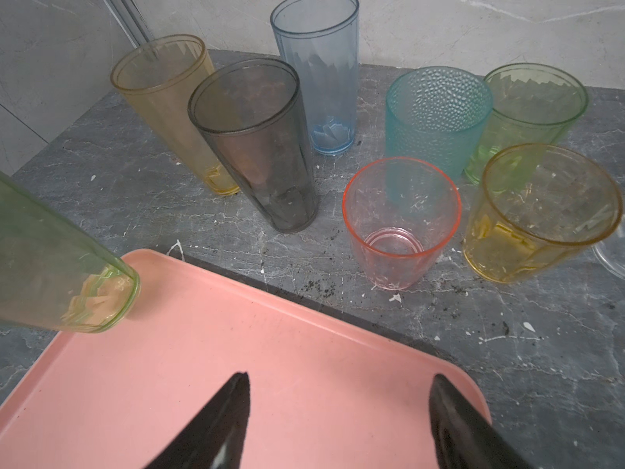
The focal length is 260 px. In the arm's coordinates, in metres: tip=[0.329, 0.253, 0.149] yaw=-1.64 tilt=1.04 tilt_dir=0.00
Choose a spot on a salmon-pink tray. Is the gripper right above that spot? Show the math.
Salmon-pink tray: at (223, 346)
Spot straight below the gripper: (354, 400)
Error right in the image: about -0.118 m
Error up in the image: about 0.042 m
Image right, in the arm's axes = (cos(yaw), sin(yaw)) = (cos(-1.64), sin(-1.64)) = (-0.069, -0.998)
Image up, in the arm's axes = (-sin(yaw), cos(yaw)) = (0.998, -0.069)
Move = error right * image right + error up * image up = -0.118 * (-0.069, -0.998) + 0.042 * (0.998, -0.069) = (0.050, 0.115) m
Target = tip + move = (0.329, 0.253) + (0.050, 0.115) = (0.379, 0.368) m
Length of the move = sqrt(0.050^2 + 0.115^2) = 0.125 m
Lined up (within 0.02 m)? 0.125 >= 0.02, so no
